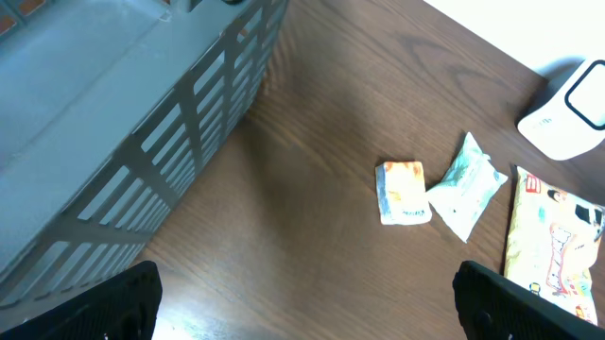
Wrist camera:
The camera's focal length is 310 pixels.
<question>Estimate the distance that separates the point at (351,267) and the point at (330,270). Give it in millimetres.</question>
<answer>About 25 millimetres, straight-line.</answer>
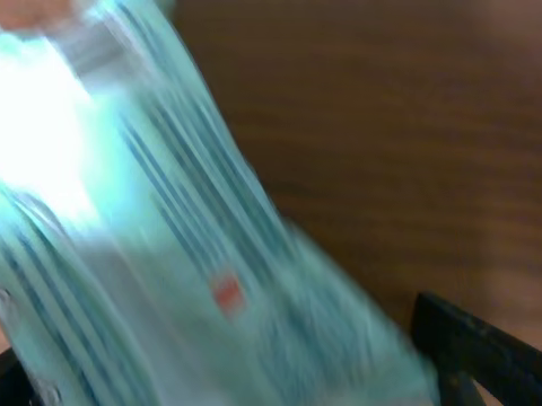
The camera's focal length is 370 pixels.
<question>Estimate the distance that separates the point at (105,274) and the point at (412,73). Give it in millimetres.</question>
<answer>About 93 millimetres, straight-line.</answer>
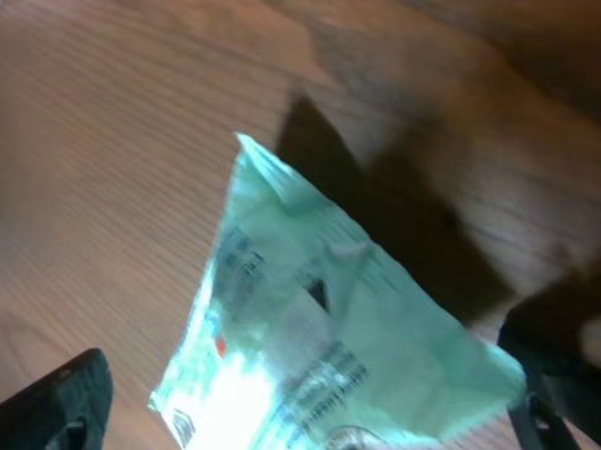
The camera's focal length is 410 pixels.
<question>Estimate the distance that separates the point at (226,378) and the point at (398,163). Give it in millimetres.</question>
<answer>About 68 millimetres, straight-line.</answer>
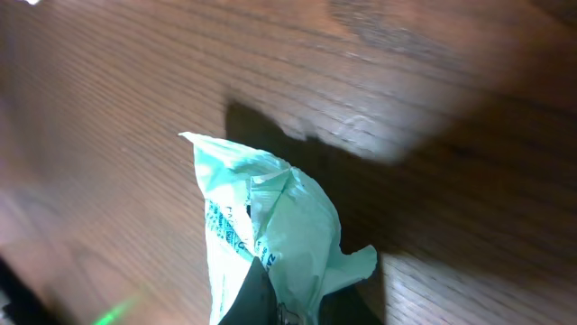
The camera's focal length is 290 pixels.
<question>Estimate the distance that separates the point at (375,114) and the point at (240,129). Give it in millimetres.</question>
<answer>About 50 millimetres, straight-line.</answer>
